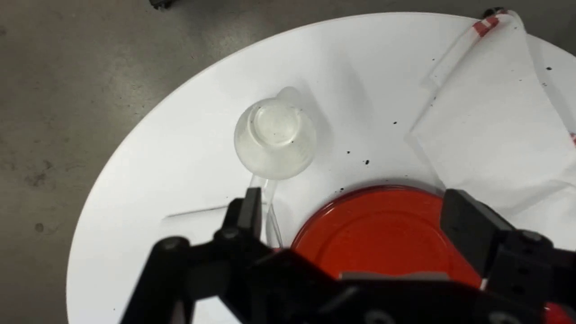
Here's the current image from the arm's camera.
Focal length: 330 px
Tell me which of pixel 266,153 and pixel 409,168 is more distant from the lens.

Pixel 409,168

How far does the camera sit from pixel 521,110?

Approximately 36.5 cm

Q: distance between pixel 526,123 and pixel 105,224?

Approximately 52.7 cm

